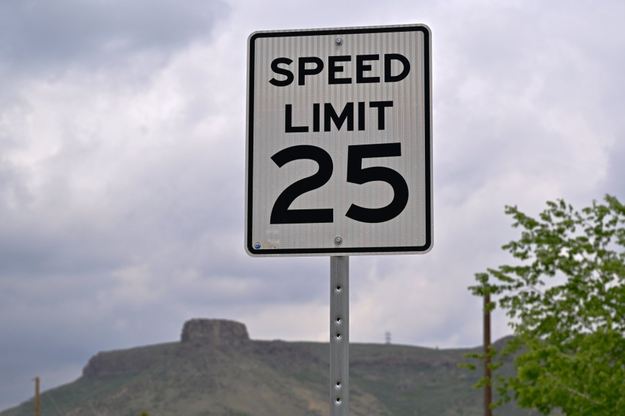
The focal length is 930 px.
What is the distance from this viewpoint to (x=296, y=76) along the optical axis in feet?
11.5

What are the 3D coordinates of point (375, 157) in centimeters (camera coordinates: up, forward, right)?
(19, 338, 23)

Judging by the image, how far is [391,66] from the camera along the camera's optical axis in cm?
350

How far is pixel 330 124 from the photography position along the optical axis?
3.43m

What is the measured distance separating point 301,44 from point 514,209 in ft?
67.3

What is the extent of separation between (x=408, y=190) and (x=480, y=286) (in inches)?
815

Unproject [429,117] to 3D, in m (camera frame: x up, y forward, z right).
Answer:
(0.33, 3.43, 0.43)

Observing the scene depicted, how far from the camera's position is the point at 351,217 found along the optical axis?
336 cm

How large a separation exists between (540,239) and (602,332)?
329 centimetres

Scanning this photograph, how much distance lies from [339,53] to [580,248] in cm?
1973

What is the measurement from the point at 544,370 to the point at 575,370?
33.9 inches

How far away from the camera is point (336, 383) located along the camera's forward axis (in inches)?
125

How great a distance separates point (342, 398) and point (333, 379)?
0.07 m

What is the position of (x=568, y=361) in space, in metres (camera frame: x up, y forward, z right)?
(-3.12, 18.80, 5.20)

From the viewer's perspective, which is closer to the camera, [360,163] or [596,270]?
[360,163]

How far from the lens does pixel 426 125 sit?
3.42 metres

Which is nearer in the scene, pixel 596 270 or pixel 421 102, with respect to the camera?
pixel 421 102

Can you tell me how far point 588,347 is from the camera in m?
20.3

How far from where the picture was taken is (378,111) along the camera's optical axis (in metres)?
3.42

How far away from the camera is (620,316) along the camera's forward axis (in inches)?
821

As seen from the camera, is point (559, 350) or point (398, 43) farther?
point (559, 350)
